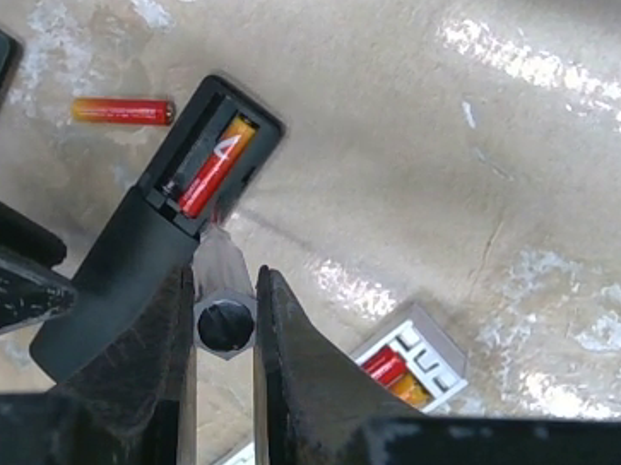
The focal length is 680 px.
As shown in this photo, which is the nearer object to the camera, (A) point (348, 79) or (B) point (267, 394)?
(B) point (267, 394)

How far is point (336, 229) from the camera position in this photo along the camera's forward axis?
25.8 cm

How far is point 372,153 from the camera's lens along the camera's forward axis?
25.0cm

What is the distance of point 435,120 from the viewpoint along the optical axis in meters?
0.243

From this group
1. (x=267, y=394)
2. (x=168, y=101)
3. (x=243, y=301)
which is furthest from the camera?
(x=168, y=101)

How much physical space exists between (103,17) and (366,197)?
0.428ft

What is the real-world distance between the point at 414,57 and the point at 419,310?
0.091 m

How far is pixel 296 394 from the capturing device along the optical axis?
82 millimetres

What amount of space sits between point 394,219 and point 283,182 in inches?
1.75

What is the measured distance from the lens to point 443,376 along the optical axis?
0.237m

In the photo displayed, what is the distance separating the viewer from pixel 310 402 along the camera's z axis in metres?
0.078

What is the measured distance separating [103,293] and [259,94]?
4.12 inches

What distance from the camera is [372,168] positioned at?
0.251m

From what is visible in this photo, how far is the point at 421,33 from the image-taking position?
239 millimetres

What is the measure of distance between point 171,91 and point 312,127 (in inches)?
2.35

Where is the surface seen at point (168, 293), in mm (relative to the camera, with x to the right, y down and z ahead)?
(-26, 11, 123)

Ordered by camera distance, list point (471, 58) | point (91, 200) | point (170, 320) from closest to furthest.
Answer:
point (170, 320)
point (471, 58)
point (91, 200)

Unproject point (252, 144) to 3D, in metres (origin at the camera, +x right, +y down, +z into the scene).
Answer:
(-0.022, -0.033, 0.250)

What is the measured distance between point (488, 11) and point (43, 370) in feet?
0.769

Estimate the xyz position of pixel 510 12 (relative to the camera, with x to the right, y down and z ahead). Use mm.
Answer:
(67, -74, 231)

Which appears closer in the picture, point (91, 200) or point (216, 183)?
point (216, 183)

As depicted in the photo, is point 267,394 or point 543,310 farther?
point 543,310

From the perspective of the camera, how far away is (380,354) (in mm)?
241
